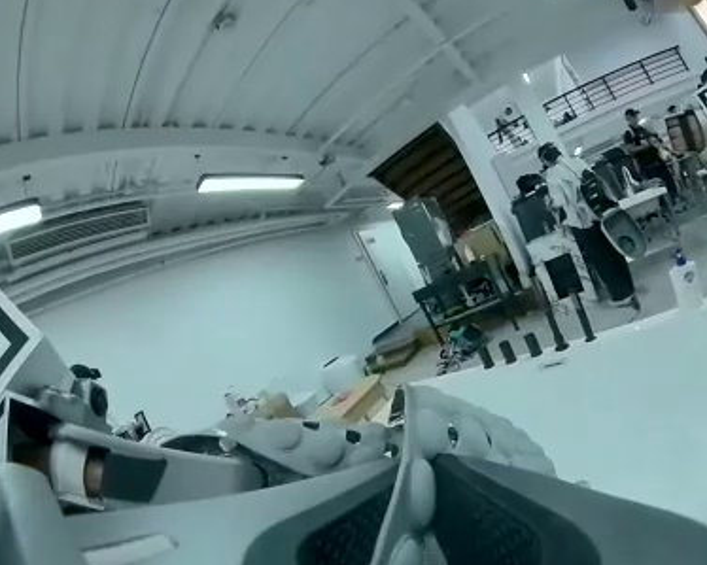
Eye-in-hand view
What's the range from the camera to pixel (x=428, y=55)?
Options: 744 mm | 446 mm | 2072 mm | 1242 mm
2072 mm
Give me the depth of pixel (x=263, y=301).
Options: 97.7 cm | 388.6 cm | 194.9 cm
388.6 cm
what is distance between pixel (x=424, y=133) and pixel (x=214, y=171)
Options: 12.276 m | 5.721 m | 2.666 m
2.666 m
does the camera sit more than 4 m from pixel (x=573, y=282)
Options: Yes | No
No
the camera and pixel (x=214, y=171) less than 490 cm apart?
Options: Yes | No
Yes
